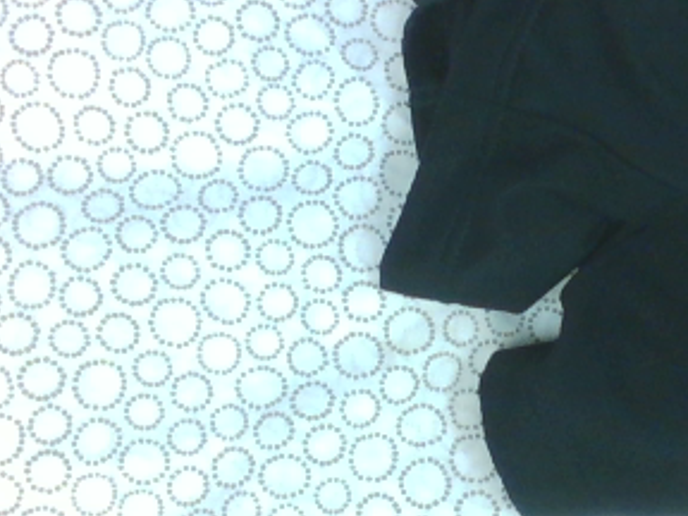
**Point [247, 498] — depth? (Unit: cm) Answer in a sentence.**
From the viewpoint of this photo, point [247, 498] is 52 cm away.

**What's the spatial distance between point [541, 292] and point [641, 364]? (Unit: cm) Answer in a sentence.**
In the real scene, point [541, 292] and point [641, 364] are separated by 5 cm, point to point.

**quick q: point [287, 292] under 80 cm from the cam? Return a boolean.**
true

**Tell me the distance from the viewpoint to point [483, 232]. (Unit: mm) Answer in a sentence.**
Point [483, 232] has a depth from the camera of 503 mm.

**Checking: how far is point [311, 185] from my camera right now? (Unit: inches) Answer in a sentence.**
Point [311, 185] is at a depth of 21 in.

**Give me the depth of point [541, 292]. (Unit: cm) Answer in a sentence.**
Seen from the camera, point [541, 292] lies at a depth of 52 cm.

